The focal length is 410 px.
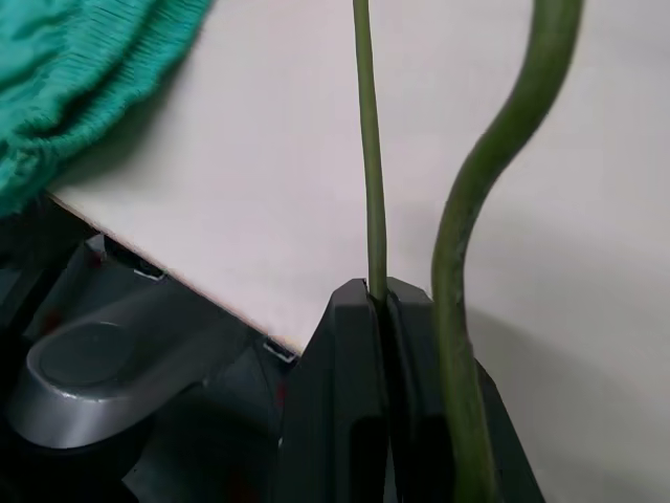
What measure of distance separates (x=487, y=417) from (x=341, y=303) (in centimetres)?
3.1

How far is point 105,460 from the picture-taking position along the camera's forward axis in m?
0.27

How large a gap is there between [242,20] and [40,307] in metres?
0.90

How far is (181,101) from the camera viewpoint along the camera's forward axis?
0.545ft

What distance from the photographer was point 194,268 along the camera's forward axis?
0.16 meters

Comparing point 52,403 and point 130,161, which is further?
point 52,403

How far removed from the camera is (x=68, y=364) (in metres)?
0.27

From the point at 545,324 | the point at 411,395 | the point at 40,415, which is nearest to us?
the point at 411,395

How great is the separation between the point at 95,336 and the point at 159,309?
0.05 metres

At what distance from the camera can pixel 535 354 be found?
128 mm

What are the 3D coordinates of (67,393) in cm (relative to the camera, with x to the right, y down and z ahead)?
(-16.4, 8.9, 25.4)

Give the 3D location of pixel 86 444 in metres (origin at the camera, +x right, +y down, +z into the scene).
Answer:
(-0.154, 0.122, 0.255)

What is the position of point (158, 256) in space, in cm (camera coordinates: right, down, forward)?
(-6.7, 0.3, 15.8)

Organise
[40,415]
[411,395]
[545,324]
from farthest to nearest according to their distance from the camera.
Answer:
[40,415], [545,324], [411,395]

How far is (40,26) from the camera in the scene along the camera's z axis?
17.0 cm

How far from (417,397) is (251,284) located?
9.8 cm

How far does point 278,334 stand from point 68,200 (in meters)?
0.10

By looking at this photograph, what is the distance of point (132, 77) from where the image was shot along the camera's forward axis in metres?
0.17

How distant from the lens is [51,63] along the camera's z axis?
0.17 m

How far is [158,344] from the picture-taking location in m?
0.30

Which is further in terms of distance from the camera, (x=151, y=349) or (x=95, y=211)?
(x=151, y=349)

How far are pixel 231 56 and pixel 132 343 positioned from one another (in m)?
0.22

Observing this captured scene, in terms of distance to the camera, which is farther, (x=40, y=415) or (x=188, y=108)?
(x=40, y=415)
